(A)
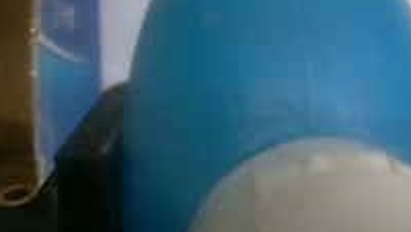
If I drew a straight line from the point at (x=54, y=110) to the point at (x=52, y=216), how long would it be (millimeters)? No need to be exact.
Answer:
193
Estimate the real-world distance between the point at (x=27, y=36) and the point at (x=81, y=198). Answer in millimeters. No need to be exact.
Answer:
339
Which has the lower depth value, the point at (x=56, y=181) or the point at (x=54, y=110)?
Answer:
point at (x=56, y=181)
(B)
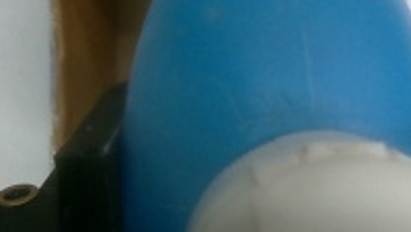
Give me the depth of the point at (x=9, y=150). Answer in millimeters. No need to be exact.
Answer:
450
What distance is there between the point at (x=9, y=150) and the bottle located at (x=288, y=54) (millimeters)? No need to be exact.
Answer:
432
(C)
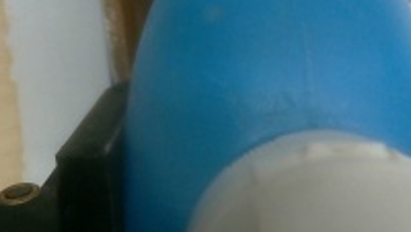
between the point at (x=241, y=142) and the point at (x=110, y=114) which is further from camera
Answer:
point at (x=110, y=114)
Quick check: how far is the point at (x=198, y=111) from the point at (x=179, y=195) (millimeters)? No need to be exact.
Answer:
14
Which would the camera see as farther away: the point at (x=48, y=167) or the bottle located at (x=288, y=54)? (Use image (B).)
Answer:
point at (x=48, y=167)
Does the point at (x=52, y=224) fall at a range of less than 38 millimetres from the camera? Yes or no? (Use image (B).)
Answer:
No.
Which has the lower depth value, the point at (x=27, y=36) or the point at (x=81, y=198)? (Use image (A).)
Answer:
point at (x=81, y=198)
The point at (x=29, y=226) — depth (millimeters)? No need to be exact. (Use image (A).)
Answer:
67
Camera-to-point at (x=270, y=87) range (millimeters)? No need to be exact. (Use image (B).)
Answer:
71
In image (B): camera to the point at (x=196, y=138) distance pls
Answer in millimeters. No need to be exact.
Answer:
73
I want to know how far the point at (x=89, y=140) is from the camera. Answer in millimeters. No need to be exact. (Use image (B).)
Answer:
81
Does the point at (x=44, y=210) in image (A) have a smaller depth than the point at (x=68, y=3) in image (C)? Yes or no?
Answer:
Yes.
